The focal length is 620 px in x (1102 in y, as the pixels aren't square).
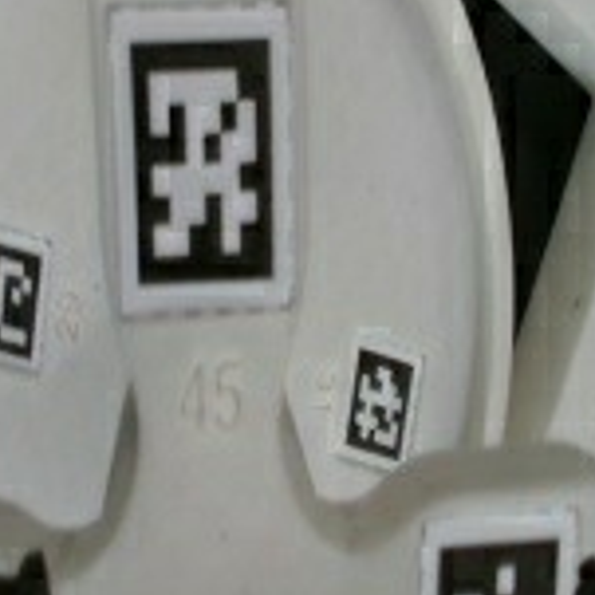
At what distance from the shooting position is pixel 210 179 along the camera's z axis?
90 mm

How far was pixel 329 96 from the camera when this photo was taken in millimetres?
197

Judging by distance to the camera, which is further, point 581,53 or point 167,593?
point 581,53

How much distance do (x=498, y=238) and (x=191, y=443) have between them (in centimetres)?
13.7

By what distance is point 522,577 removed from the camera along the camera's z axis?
103mm

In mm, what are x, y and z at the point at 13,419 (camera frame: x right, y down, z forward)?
(-89, 22, 193)

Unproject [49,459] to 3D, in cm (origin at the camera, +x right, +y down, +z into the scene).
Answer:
(-7.9, 2.9, 19.6)

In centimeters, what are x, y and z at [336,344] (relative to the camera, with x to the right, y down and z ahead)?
(1.3, 0.9, 20.8)

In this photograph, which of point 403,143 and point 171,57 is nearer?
point 171,57

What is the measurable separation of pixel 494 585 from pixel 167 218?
0.202 ft

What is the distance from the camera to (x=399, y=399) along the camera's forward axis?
0.21 m

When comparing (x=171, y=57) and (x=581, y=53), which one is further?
(x=581, y=53)

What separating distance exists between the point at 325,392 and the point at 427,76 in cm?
6.6

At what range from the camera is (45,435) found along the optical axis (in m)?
0.20

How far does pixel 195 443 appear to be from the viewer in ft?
0.30

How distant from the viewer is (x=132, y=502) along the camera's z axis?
0.302 ft

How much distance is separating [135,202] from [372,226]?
0.411ft

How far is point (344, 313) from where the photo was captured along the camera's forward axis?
8.14 inches

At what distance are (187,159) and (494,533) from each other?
2.32 inches

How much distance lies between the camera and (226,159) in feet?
0.30
